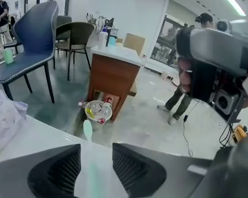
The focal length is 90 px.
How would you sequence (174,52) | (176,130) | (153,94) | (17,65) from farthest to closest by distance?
(174,52) > (153,94) > (176,130) > (17,65)

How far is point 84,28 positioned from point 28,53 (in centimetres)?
63.1

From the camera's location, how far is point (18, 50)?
0.752 m

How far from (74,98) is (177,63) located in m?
3.868

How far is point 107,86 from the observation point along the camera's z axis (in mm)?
839

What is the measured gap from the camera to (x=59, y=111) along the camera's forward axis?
0.634 metres

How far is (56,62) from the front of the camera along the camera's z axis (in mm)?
1216

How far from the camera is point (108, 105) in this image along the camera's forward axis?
85.0 centimetres

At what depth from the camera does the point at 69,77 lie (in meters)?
1.039

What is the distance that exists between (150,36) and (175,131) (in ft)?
9.247

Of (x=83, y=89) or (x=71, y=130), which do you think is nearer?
(x=71, y=130)

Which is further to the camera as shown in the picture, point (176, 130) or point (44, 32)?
point (176, 130)

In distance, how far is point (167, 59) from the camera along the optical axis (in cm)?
327.2

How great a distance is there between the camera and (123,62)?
2.233 feet

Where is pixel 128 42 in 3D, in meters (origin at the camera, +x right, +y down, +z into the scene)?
(0.210, -1.843, 2.710)

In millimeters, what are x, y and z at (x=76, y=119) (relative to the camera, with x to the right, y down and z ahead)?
(-400, 177, 675)

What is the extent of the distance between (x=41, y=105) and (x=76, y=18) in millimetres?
3655
